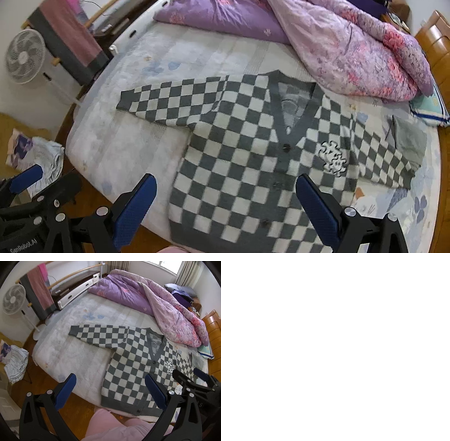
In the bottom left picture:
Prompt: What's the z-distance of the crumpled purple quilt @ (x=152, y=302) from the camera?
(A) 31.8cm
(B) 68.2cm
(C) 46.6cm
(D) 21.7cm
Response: B

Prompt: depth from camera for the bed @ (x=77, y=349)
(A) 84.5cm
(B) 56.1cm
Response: B

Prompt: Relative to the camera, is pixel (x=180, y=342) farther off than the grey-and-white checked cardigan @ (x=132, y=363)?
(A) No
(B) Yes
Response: B

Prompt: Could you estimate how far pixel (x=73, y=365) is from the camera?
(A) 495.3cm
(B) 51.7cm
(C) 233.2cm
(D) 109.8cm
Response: B

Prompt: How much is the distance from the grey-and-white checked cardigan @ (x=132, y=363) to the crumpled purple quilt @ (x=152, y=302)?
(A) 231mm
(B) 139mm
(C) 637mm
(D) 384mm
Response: C

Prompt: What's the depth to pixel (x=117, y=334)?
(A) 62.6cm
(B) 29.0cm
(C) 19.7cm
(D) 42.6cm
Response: A

